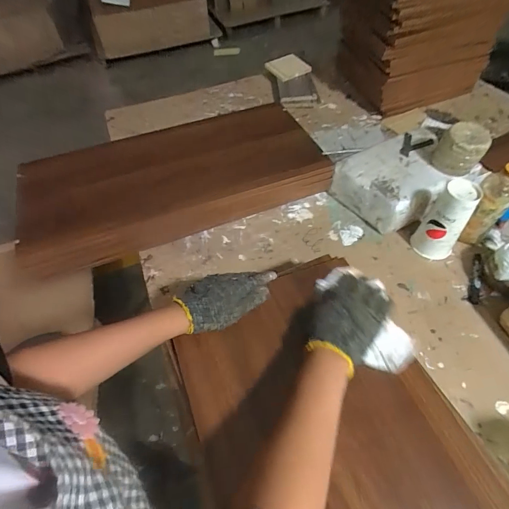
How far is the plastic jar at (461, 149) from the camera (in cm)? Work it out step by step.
Opposite edges: (477, 123), (444, 174)
True size ≈ 12.9 cm
Apparent size = √((477 − 444)² + (174 − 123)²) = 61 px
Focal length ≈ 340 px
Distance from the camera = focal length × true size ÷ apparent size = 340 × 12.9 ÷ 61 = 71.9 cm
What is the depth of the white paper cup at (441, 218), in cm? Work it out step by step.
Opposite edges: (467, 179), (424, 257)
True size ≈ 18.0 cm
Apparent size = √((467 − 424)² + (257 − 179)²) = 89 px
Distance from the camera = focal length × true size ÷ apparent size = 340 × 18.0 ÷ 89 = 68.8 cm
